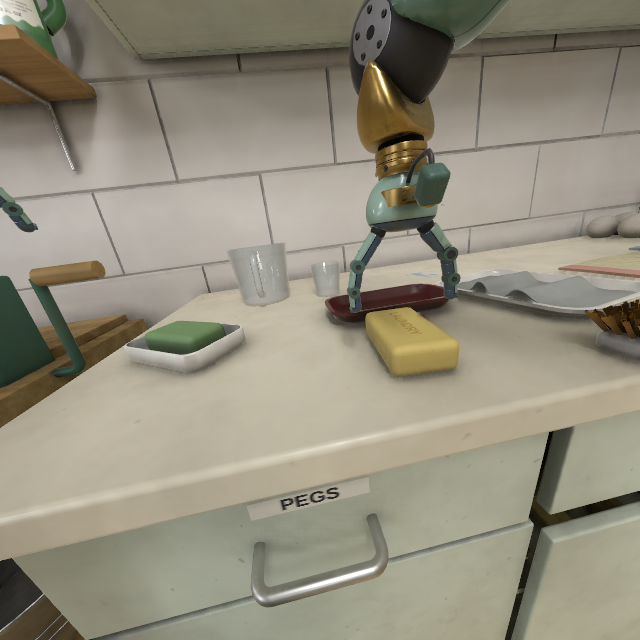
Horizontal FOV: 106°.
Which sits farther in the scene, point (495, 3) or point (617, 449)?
point (617, 449)

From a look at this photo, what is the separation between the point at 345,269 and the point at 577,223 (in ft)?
2.603

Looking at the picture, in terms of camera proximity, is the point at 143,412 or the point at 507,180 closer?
the point at 143,412

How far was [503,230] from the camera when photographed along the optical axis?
2.525 ft

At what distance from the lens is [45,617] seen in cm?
44.5

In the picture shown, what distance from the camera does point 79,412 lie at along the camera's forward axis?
0.682 feet

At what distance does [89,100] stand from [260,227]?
0.438 metres

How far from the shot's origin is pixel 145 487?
13.4cm

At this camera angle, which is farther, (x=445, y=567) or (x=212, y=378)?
(x=445, y=567)

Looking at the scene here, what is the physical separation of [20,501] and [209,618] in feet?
0.714

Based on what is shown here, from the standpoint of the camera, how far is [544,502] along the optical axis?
261mm

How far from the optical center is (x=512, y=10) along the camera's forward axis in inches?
20.69

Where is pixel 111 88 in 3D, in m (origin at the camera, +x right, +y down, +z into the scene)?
(-0.462, -0.513, 0.535)

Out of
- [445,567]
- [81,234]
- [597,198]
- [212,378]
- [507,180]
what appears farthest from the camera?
[597,198]

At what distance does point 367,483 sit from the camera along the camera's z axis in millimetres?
202

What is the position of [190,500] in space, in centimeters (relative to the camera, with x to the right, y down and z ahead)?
(-7.4, 10.4, 13.9)

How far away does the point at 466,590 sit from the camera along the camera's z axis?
284mm

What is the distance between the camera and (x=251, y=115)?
58.5cm

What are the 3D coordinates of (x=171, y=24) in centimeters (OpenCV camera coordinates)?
(-27.8, -55.3, 45.2)

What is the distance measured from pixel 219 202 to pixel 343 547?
2.363 ft

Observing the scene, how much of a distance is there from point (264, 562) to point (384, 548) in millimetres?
97

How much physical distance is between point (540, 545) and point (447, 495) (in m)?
0.152

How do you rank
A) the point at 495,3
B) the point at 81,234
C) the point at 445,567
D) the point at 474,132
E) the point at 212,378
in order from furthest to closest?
the point at 474,132 → the point at 81,234 → the point at 445,567 → the point at 212,378 → the point at 495,3
